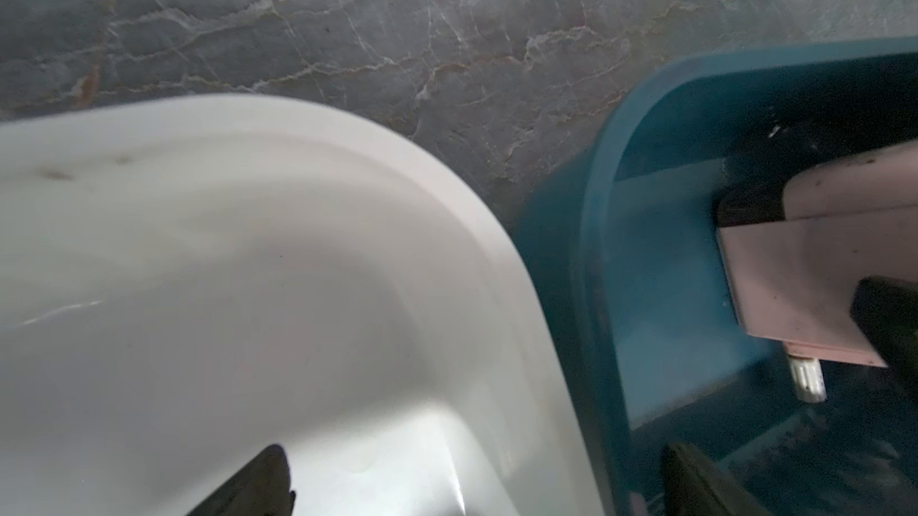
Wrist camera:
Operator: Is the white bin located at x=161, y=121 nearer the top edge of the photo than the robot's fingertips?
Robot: yes
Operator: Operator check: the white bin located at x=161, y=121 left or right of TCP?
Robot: left
